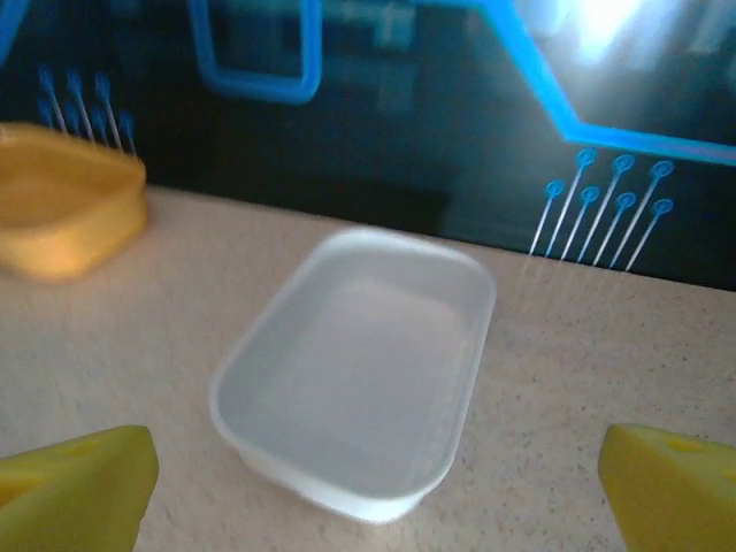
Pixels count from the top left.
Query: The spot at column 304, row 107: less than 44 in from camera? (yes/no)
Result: Yes.
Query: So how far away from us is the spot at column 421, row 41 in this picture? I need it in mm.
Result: Roughly 417 mm.
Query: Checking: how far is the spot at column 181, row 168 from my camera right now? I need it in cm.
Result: Roughly 56 cm.
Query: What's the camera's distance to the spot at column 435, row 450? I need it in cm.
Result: Roughly 34 cm.
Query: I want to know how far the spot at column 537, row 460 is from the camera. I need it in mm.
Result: Roughly 337 mm.
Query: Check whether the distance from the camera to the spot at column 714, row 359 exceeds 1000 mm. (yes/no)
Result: No.
